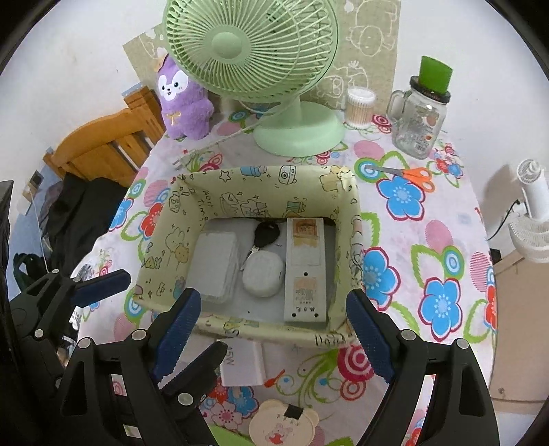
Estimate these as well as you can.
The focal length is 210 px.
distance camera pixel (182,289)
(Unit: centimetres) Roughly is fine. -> The camera is 23 centimetres from pixel (182,289).
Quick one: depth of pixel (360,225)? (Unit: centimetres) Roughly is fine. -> About 16 centimetres from the camera.
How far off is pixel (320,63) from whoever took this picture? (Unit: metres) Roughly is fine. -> It's 0.17 metres away.
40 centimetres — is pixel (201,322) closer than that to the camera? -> Yes
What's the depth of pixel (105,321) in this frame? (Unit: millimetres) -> About 254 millimetres from the camera.
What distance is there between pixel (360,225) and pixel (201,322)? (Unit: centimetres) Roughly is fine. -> Looks like 15 centimetres.
